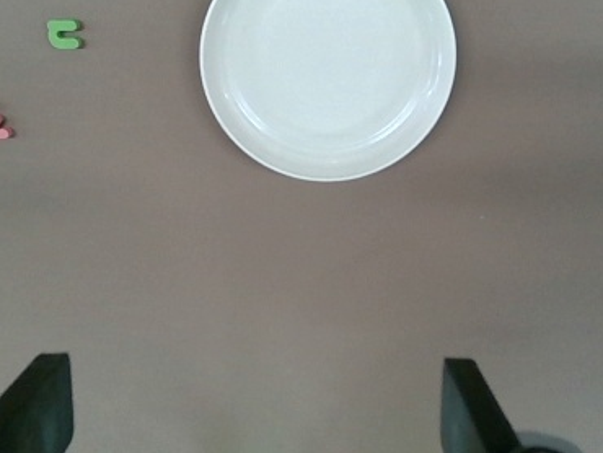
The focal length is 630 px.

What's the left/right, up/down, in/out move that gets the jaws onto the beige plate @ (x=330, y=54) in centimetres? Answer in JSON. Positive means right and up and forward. {"right_cm": 3.5, "up_cm": 9.0, "forward_cm": 35.8}
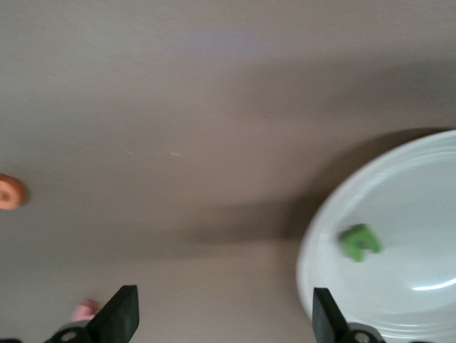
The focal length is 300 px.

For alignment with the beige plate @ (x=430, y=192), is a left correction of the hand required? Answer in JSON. {"answer": false}
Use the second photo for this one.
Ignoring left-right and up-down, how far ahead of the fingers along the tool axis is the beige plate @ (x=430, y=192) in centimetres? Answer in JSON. {"answer_cm": 4.2}
